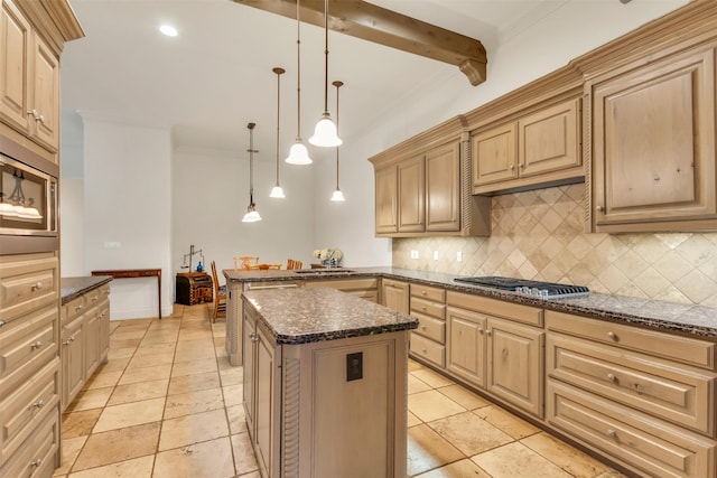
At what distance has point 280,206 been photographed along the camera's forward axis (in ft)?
25.9

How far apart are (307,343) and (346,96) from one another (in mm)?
3843

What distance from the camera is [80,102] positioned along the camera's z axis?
465 cm

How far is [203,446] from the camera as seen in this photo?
6.95 ft

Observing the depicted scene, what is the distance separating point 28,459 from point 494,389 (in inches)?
104

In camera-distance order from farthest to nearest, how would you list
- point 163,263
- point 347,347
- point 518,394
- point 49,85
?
point 163,263 → point 518,394 → point 49,85 → point 347,347

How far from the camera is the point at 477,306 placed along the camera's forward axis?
267 centimetres

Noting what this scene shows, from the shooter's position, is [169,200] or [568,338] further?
[169,200]

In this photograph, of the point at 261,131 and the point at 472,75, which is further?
the point at 261,131

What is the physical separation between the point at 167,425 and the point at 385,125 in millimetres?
4365

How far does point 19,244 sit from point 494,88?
140 inches

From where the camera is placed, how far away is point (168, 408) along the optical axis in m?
2.60

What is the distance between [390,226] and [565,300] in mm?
2434

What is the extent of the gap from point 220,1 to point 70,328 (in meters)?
2.65

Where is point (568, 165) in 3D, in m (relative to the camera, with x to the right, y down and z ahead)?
(1.42, -0.50, 2.37)

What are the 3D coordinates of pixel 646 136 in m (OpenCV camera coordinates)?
(1.57, -0.56, 1.91)

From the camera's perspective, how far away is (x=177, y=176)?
6.95 metres

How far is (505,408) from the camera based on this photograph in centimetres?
253

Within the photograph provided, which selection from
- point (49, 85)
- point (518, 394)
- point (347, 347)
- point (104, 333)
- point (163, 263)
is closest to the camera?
point (347, 347)

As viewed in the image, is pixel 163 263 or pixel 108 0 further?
pixel 163 263

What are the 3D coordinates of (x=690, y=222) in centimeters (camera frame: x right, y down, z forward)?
(168, -9, 178)

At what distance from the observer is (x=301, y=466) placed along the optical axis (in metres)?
1.38

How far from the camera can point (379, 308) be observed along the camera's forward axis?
1837mm
